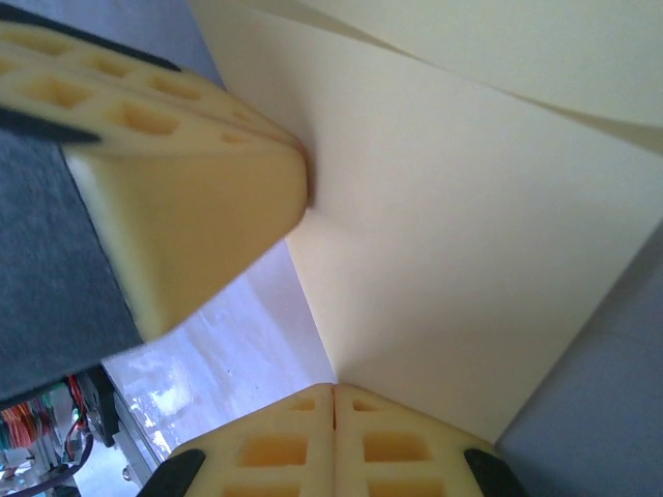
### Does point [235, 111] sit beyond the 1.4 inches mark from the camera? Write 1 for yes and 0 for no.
1

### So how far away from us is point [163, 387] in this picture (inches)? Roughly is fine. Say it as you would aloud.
eight inches

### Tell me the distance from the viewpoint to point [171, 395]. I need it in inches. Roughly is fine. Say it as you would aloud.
seven inches

